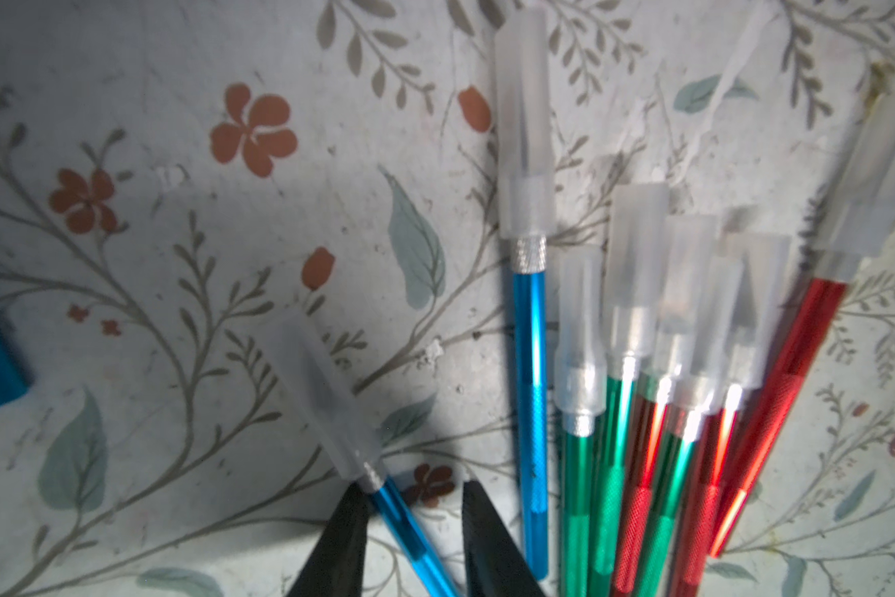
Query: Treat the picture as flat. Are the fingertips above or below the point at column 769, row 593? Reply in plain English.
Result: The fingertips appear above the point at column 769, row 593 in the picture.
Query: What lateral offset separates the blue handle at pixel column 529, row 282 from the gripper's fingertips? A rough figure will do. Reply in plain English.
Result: The off-center distance of the blue handle at pixel column 529, row 282 from the gripper centerline is 28 millimeters to the right.
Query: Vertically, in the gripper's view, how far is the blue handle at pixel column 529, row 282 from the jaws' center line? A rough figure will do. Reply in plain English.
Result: Measured in the wrist cam image, the blue handle at pixel column 529, row 282's vertical distance from the end effector's aim line is 56 millimeters up.
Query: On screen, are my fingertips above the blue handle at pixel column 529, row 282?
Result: No.
